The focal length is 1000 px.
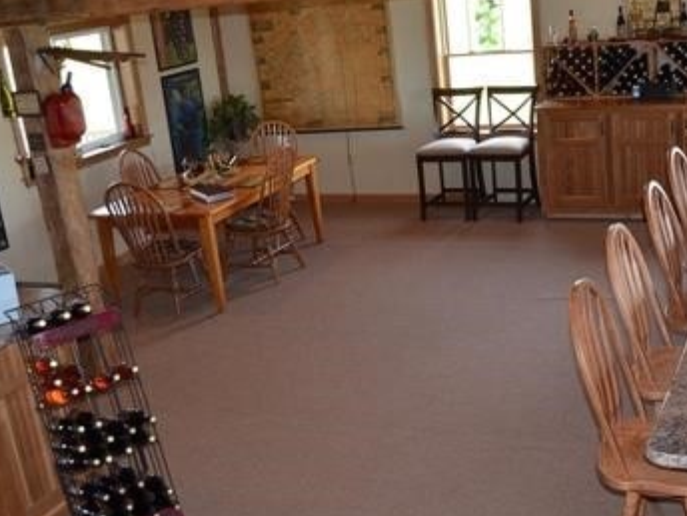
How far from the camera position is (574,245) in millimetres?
7094

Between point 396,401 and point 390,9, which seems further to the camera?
point 390,9

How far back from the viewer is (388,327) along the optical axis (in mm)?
5996

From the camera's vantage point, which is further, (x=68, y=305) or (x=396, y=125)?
(x=396, y=125)

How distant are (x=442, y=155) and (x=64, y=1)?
3.79 m

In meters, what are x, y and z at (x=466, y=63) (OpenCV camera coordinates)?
(1.04, -1.64, 8.44)

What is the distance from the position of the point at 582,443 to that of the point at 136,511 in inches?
73.1

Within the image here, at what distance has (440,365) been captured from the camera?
5315 millimetres

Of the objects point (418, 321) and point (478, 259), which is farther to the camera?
point (478, 259)

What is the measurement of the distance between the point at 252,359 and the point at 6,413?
1917mm

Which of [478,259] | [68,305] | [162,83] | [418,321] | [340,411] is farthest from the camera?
[162,83]

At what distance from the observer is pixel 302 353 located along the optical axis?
5.76 m

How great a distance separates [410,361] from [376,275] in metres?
1.67

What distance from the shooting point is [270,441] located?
4.71m

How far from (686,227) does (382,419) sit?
168 centimetres

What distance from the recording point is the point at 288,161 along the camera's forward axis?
280 inches

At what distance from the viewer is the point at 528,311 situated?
591 cm

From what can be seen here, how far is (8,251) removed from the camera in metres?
6.84

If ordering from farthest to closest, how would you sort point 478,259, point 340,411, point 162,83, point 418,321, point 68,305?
point 162,83, point 478,259, point 418,321, point 340,411, point 68,305

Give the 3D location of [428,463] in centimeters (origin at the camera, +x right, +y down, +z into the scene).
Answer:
(37, 88, 429)

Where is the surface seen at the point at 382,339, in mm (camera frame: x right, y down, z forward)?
(228, 469, 5814)

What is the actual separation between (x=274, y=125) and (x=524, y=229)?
7.71 feet

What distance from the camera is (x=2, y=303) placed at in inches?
161
